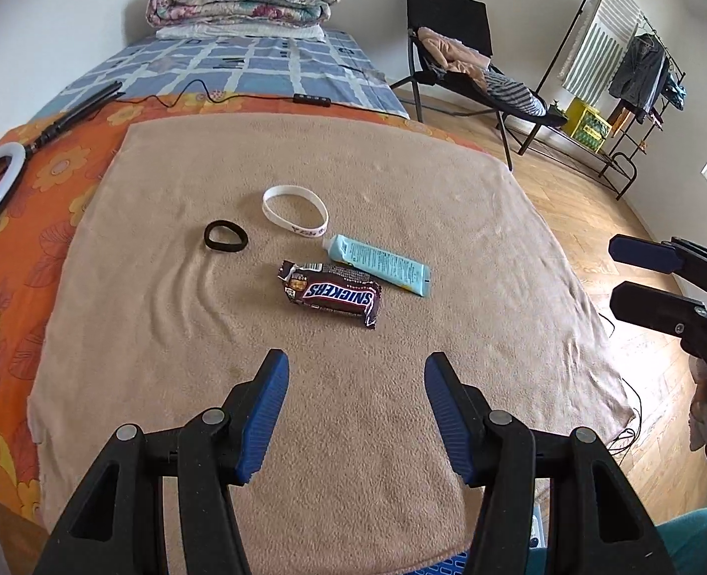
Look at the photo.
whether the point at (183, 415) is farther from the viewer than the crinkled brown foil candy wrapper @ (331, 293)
no
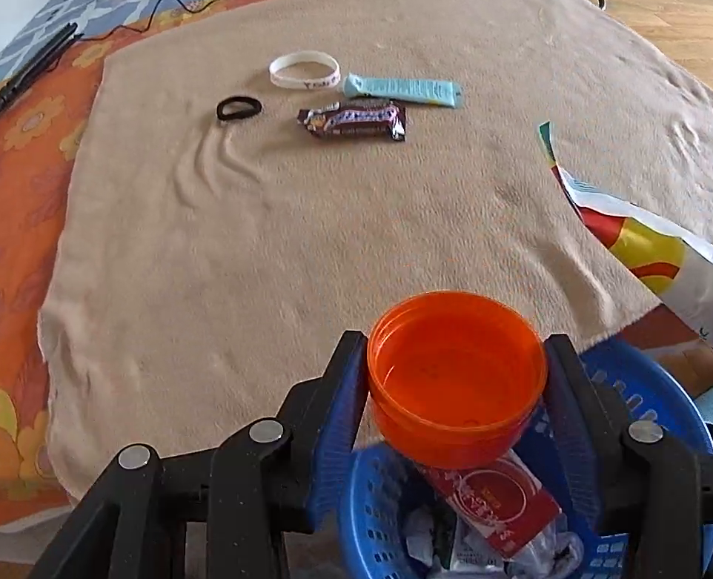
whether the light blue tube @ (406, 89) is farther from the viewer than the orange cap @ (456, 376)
yes
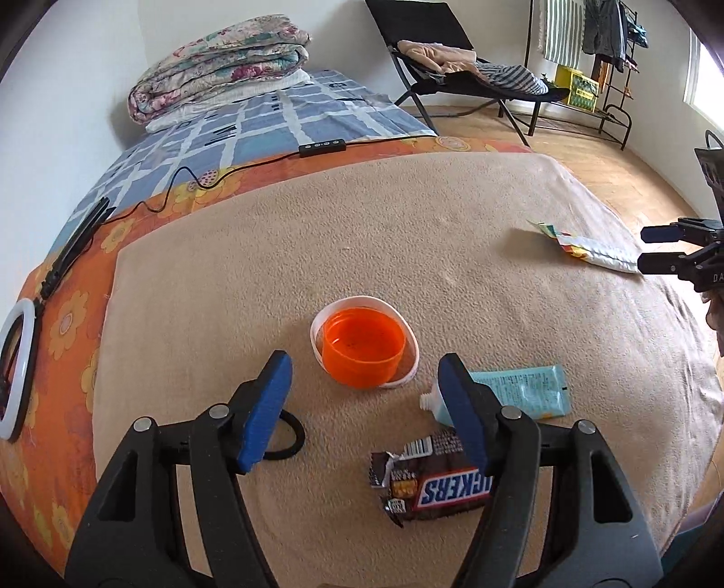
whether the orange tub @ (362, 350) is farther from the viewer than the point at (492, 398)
yes
